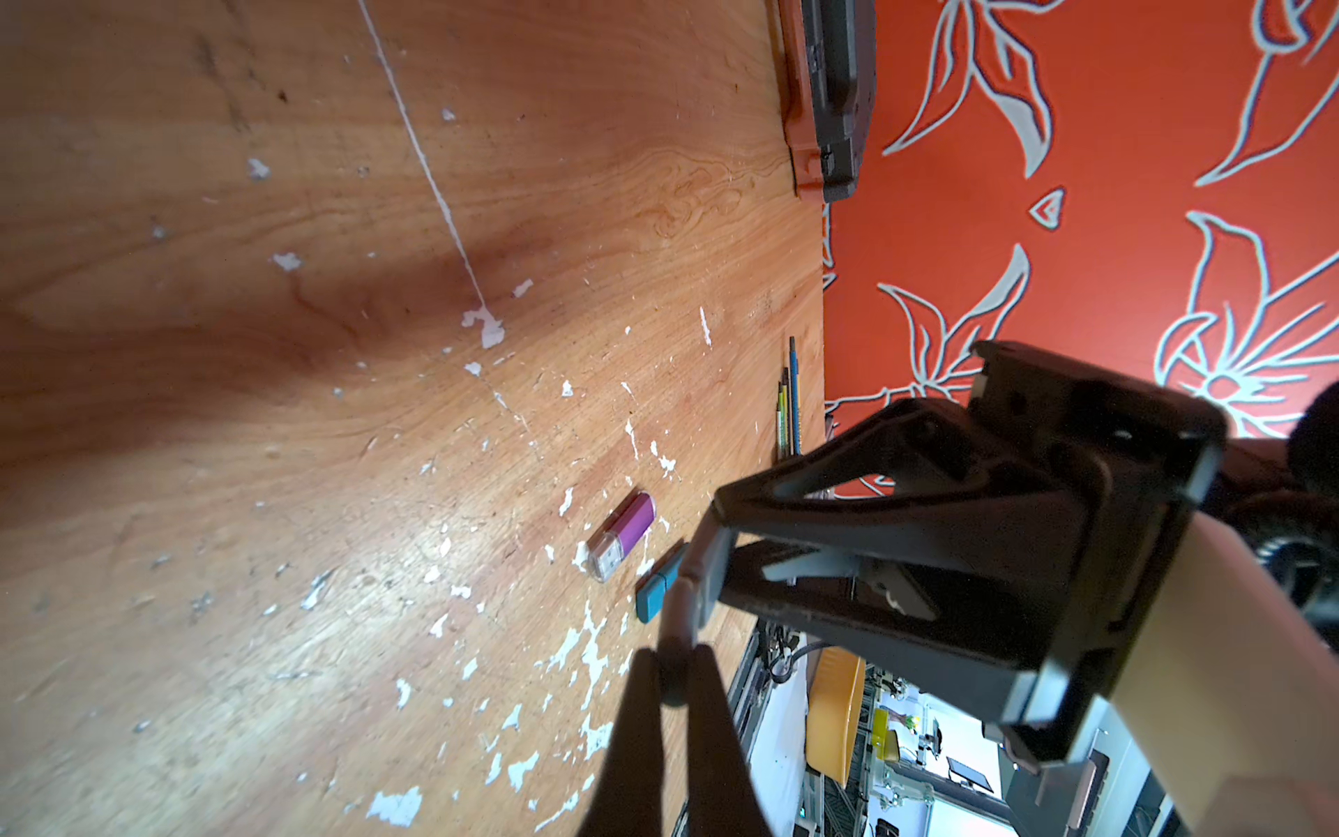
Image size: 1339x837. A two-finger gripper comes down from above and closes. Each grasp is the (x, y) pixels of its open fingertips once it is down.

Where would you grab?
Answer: [[612, 498], [627, 565]]

